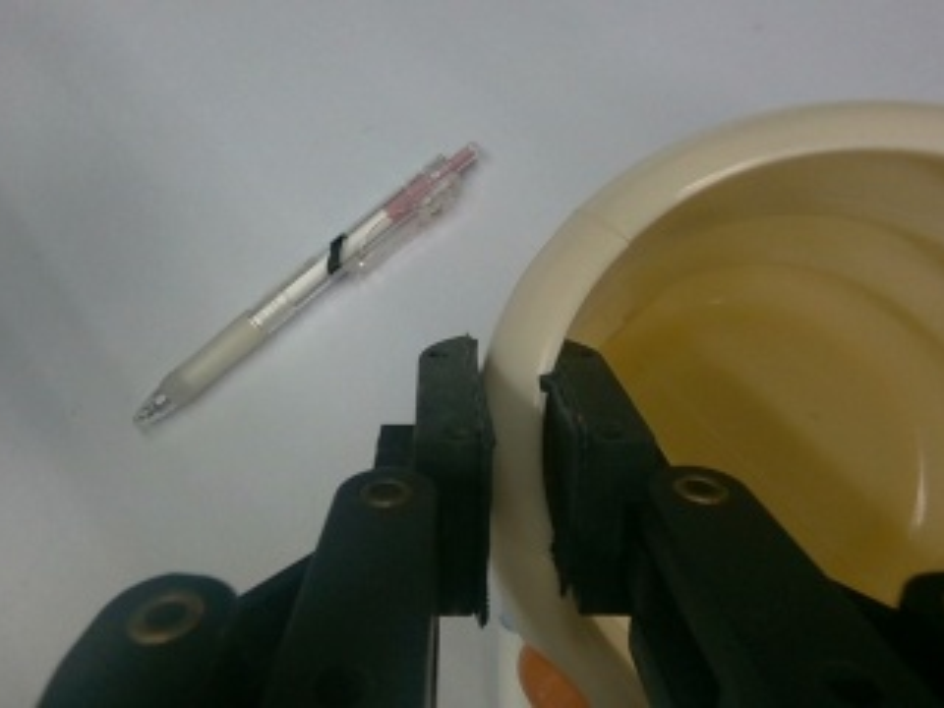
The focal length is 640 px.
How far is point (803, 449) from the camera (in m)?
0.157
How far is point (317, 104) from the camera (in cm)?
24.1
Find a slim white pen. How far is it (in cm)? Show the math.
Position in the image: (423, 199)
Endpoints: (137, 424), (477, 155)
Span in pixels = √((477 - 137)² + (424 - 155)²) = 434 px
True span ≈ 14.9 cm
Distance from the camera = focal length · true span / span in pixels = 640 · 14.9 / 434 = 22.0 cm
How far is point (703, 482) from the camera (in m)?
0.069
